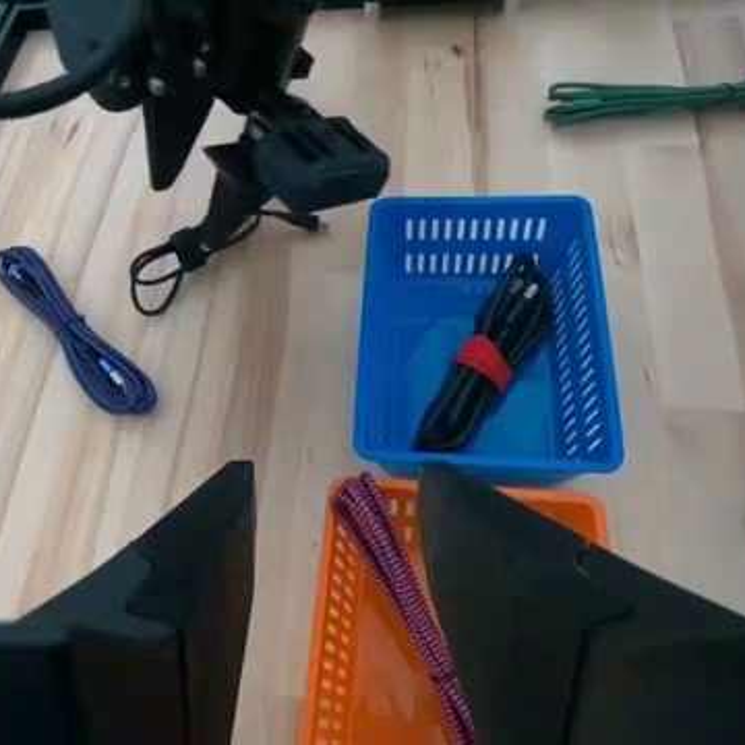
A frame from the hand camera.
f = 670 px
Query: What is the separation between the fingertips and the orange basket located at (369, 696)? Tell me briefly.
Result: 225 mm from the fingertips.
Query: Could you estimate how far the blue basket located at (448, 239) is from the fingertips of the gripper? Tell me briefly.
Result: It measures 297 mm.
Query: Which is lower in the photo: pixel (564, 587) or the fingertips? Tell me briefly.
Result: Pixel (564, 587) is lower in the photo.
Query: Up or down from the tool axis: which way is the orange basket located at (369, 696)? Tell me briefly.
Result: It's down in the gripper's frame.
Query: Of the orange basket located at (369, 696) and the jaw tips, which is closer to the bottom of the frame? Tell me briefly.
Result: The orange basket located at (369, 696) is closer to the bottom edge than the jaw tips.
